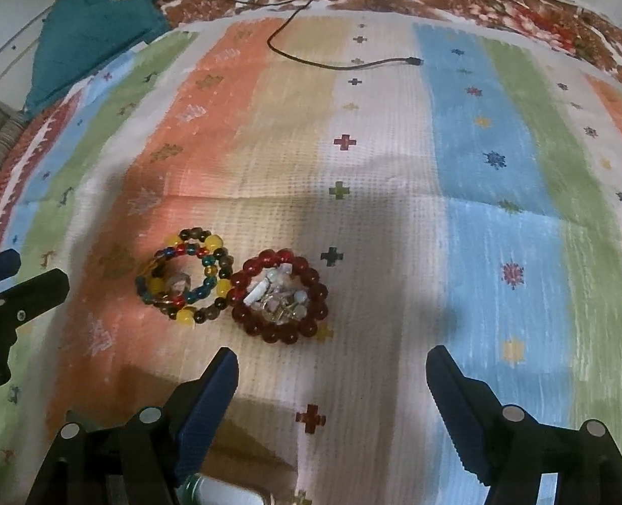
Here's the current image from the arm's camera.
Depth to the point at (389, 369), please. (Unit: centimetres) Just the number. 18.2
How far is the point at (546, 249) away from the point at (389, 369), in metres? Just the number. 0.165
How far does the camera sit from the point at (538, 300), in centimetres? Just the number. 18.7
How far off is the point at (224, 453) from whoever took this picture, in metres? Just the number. 0.170
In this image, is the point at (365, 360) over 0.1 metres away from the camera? Yes.
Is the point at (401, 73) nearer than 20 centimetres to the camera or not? No.
